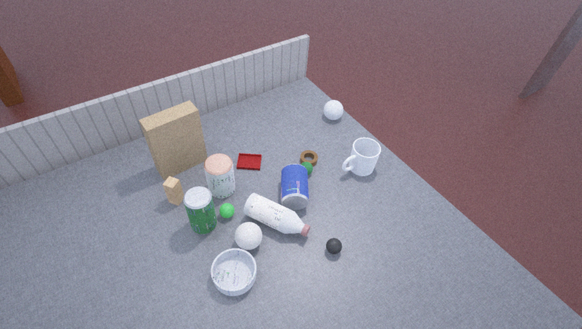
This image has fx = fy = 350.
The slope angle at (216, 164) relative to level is 0°.
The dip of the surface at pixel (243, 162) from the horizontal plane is 0°.
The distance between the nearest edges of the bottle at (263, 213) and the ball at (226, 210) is 2.6 centimetres.
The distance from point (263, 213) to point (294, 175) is 13.3 centimetres.
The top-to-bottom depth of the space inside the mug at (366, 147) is 8.2 centimetres.
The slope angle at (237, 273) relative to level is 0°.
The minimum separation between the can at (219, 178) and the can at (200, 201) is 5.0 centimetres.
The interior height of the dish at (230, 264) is 2.8 centimetres.
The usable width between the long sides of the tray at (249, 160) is 5.2 centimetres.
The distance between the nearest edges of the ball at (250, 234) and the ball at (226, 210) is 5.1 centimetres.
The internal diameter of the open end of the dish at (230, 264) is 9.5 centimetres.
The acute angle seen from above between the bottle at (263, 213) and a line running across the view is 28°.
